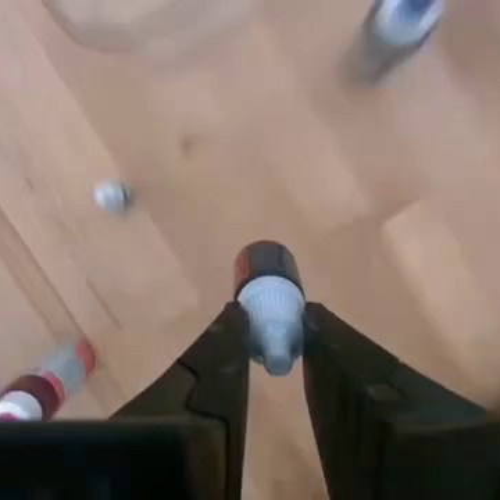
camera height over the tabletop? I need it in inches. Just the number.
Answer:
13.4
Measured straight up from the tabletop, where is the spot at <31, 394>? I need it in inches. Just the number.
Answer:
3.3
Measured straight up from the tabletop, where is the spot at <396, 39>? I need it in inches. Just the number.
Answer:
3.6
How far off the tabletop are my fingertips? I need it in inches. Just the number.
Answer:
9.2
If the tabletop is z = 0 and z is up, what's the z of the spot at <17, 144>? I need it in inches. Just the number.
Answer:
0.0
